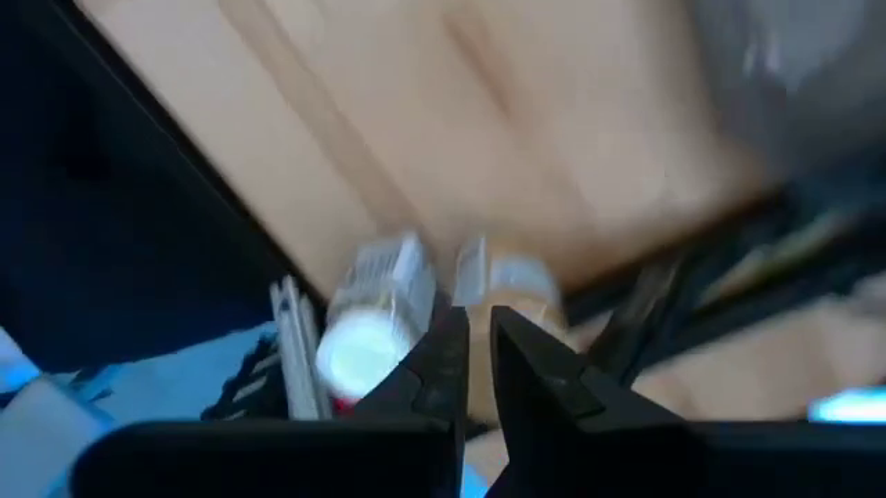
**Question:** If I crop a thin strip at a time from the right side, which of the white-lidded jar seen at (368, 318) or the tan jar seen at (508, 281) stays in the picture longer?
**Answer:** the white-lidded jar

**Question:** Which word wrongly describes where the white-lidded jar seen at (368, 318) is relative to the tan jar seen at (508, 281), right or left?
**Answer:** right

